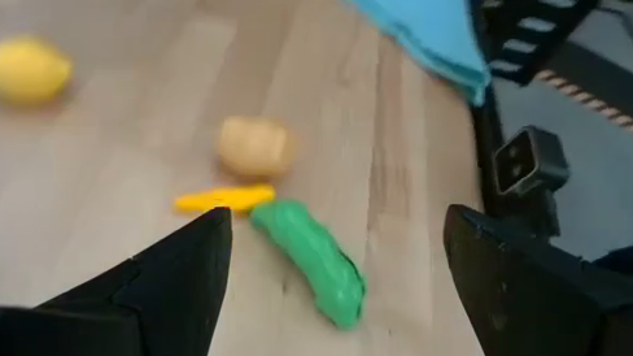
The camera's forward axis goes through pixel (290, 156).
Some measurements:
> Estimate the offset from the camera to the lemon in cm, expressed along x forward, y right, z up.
(27.9, -17.9, 5.8)
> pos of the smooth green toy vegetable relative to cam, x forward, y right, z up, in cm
(26.3, -0.5, -3.8)
